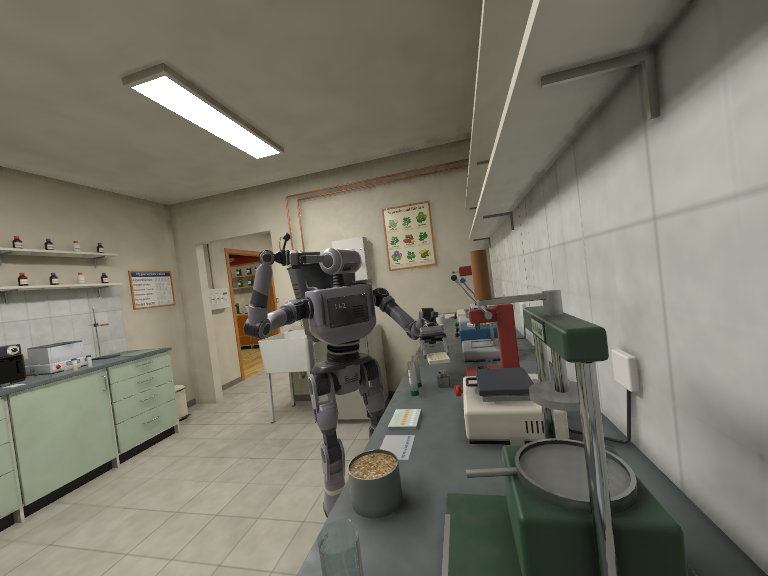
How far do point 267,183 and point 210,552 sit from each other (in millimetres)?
3379

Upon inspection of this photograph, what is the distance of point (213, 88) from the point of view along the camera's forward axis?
1945 millimetres

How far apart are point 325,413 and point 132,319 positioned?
122.56 inches

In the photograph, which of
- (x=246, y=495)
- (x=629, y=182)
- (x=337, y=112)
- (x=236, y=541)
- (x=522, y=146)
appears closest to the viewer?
(x=629, y=182)

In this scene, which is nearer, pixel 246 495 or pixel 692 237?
pixel 692 237

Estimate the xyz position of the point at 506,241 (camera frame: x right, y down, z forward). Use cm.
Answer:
(78.8, -29.9, 199.2)

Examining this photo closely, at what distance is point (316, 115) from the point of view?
93.96 inches

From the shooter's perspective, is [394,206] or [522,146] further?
[394,206]

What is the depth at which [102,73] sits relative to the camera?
5.629 feet

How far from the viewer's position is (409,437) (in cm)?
79.3

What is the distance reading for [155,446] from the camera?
2.974 meters

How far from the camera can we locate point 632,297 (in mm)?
594

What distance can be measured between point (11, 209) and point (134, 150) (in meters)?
1.154

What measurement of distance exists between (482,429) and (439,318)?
5.929ft

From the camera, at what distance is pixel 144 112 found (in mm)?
2097

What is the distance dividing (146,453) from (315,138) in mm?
3258

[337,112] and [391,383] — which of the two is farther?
[391,383]

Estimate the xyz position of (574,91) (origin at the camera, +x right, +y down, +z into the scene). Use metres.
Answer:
(0.340, -0.351, 0.553)

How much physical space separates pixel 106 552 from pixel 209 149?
112.50 inches

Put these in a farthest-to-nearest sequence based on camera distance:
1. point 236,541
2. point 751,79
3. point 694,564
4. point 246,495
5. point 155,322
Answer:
point 155,322, point 246,495, point 236,541, point 694,564, point 751,79

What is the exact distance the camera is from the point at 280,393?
4.105m

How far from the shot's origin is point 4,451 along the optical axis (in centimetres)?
201.1

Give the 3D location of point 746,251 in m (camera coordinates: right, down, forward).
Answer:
(0.409, -0.041, 0.349)
